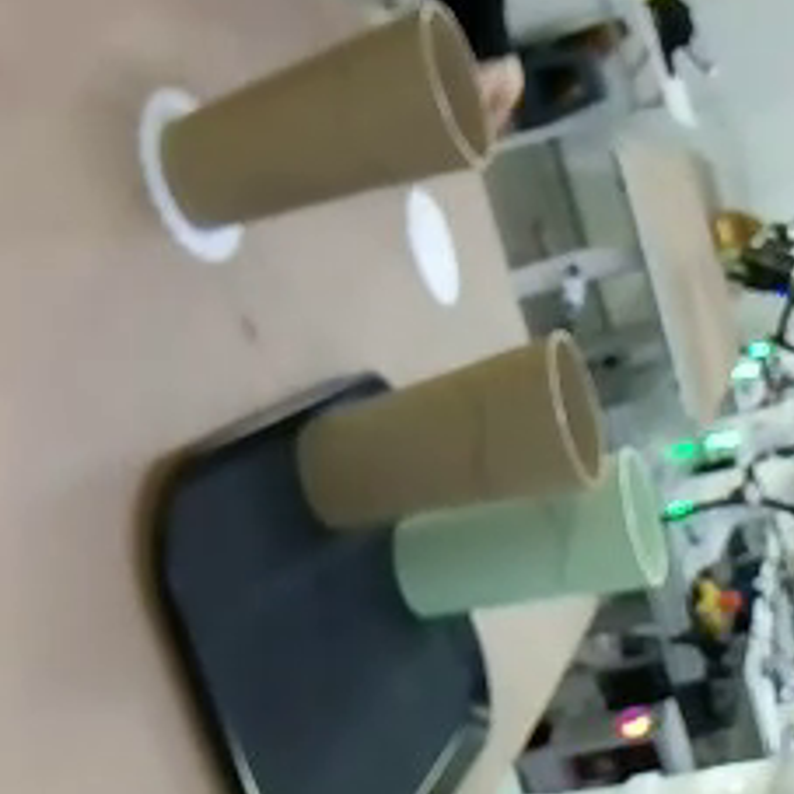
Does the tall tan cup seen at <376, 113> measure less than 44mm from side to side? No.
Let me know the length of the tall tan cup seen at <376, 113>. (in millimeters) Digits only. 167
